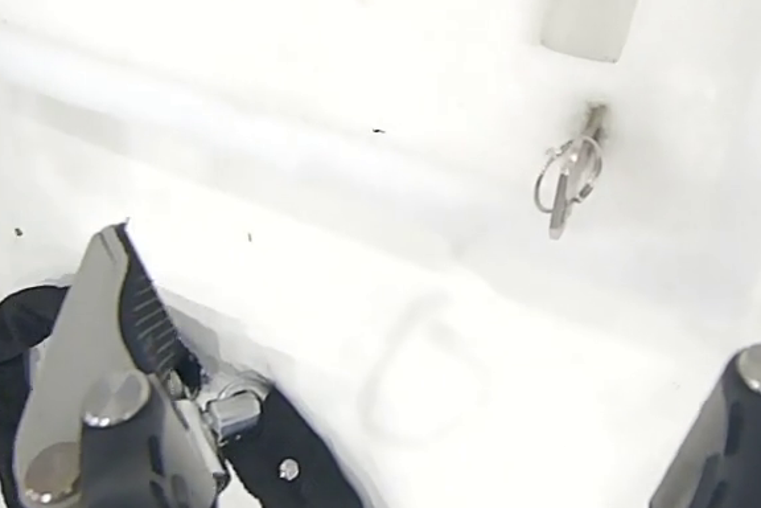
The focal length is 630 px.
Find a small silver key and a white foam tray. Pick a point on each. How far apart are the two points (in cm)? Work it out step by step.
Small silver key: at (571, 167), depth: about 15.9 cm
White foam tray: at (197, 52), depth: about 19.3 cm
Offset across the image: about 11.4 cm
Depth offset = 19.3 - 15.9 = 3.4 cm
Distance = sqrt(offset across the image^2 + depth offset^2) = sqrt(11.4^2 + 3.4^2) = 11.9 cm
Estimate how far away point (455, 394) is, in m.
0.233
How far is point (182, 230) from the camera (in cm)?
26.0
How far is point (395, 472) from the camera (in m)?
0.250
